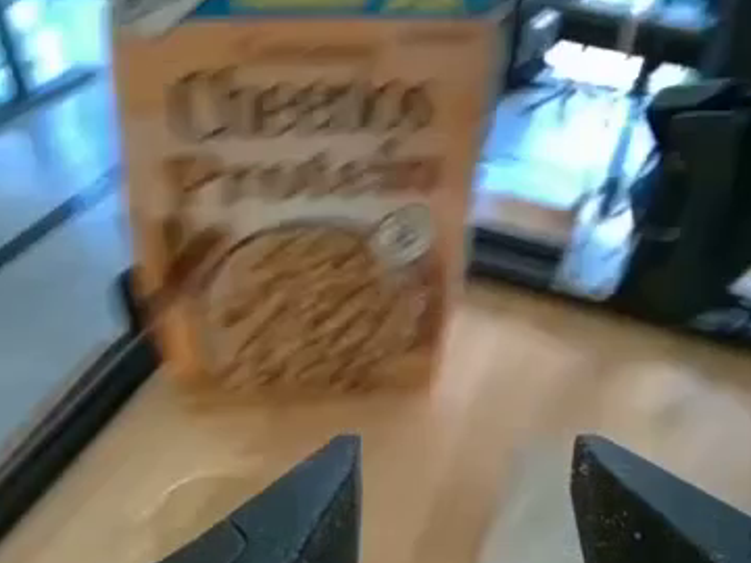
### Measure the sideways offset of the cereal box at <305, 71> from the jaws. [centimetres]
Maybe 6.4cm left.

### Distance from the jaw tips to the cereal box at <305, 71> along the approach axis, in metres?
About 0.298m, forward only.

